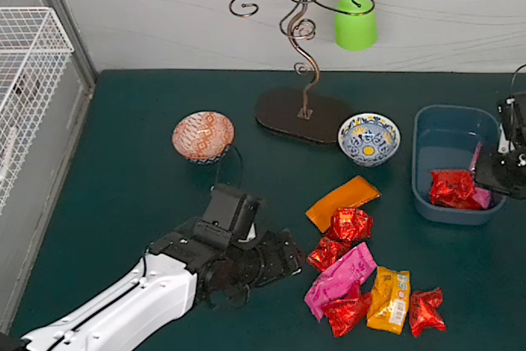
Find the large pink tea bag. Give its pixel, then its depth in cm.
(354, 268), 90.7 cm
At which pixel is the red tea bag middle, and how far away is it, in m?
(327, 249), 0.942 m
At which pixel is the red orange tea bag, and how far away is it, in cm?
(349, 222), 96.8 cm
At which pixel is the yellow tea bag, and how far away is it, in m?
(389, 298), 0.879 m
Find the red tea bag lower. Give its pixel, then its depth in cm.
(348, 312), 86.5 cm
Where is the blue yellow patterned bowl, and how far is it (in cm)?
(368, 138), 112.0 cm
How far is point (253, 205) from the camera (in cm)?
71.4
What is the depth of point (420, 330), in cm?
85.6
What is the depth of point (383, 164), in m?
1.063
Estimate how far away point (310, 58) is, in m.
1.035
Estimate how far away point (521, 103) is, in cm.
77.0
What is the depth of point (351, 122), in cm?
109.5
